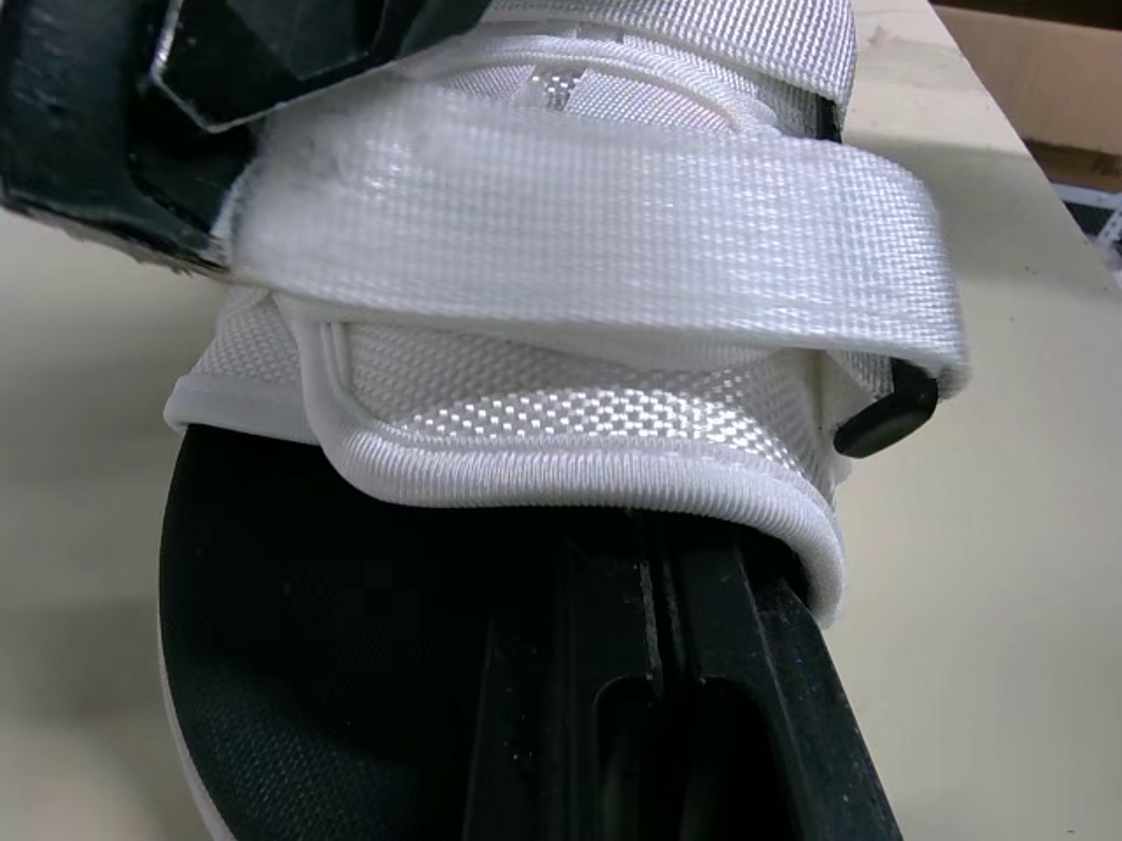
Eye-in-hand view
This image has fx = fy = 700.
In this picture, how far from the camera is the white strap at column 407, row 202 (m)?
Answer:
0.064 m
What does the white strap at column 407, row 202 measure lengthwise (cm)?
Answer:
6.9 cm
